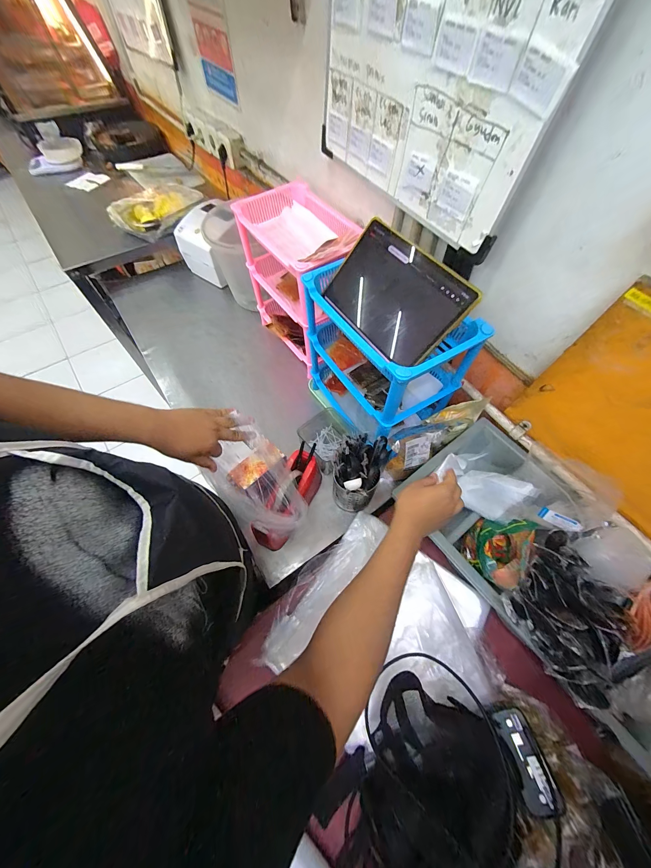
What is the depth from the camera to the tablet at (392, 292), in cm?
49.9
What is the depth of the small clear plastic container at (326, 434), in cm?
74.2
